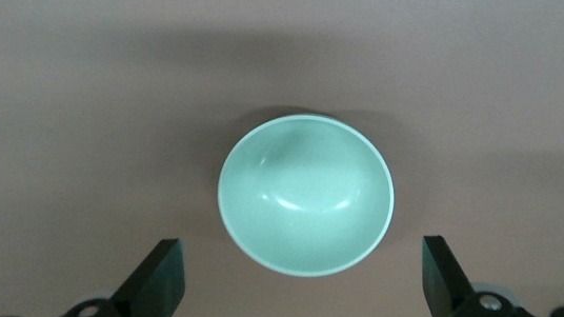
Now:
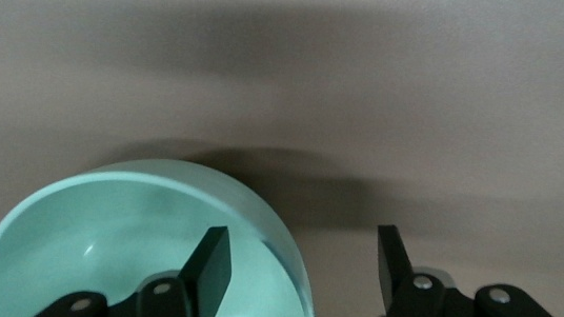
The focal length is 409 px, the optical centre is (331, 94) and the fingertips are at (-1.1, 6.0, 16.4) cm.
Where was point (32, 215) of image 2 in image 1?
[241, 148]
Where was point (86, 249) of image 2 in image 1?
[262, 160]
